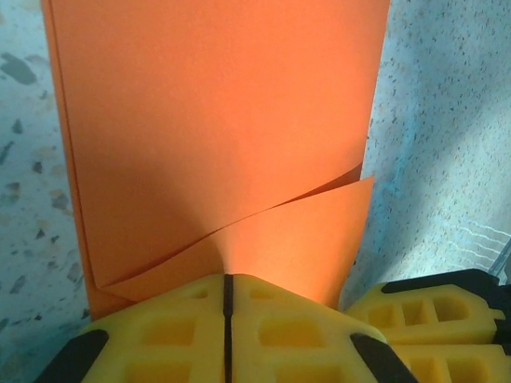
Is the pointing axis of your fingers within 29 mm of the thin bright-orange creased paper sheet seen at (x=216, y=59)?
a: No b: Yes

a

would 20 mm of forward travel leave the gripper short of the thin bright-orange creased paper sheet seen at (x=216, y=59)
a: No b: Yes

a

